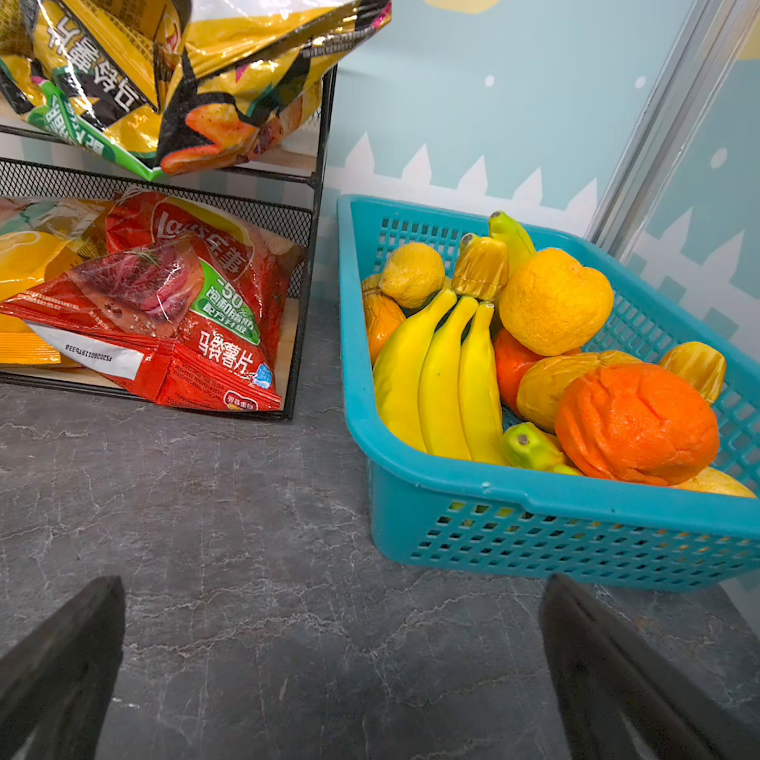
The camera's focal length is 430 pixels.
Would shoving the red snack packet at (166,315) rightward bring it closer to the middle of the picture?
Yes

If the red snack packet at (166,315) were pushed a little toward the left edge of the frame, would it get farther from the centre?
Yes

